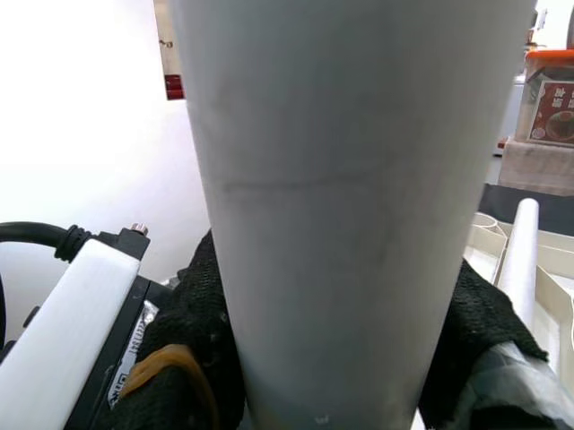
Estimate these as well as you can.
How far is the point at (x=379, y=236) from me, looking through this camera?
5 cm
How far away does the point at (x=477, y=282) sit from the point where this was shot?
7 cm
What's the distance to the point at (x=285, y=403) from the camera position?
6 cm
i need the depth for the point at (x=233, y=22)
4 cm
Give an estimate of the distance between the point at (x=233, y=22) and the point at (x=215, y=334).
5 cm
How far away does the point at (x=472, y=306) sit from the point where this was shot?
6 cm
